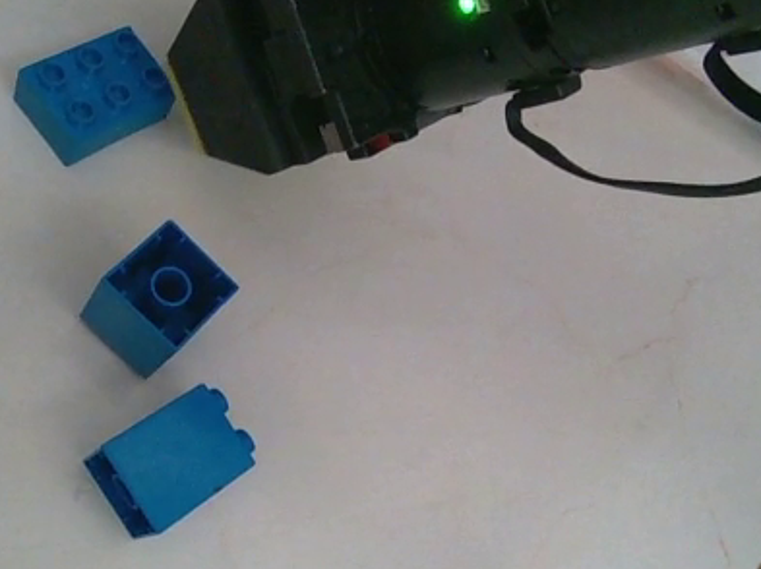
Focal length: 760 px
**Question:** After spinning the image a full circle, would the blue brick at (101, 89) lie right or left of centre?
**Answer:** Left.

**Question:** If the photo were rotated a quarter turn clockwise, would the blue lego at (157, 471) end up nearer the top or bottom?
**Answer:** Top.

